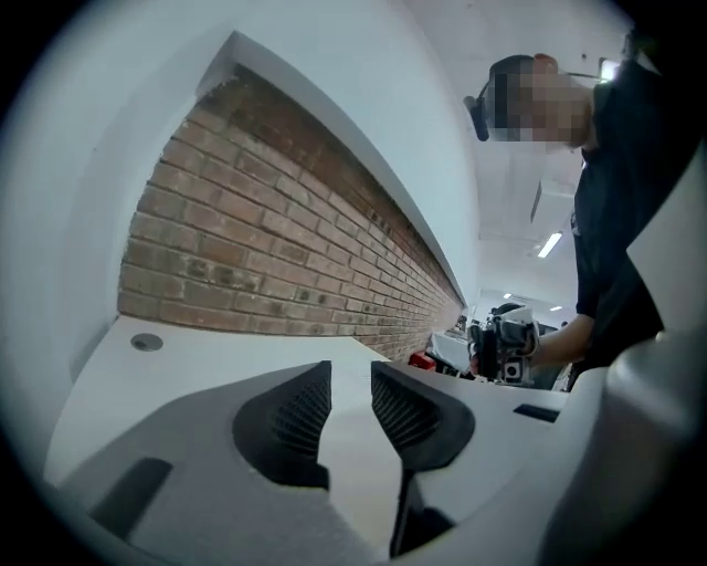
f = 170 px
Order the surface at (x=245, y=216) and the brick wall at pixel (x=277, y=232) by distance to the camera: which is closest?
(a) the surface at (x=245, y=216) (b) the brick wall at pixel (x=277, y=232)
a

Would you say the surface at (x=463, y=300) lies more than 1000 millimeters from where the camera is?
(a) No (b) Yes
b

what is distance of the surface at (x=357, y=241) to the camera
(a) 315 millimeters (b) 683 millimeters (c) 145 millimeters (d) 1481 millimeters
b

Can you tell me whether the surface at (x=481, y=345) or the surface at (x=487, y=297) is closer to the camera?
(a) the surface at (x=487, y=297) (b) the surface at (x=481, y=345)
b

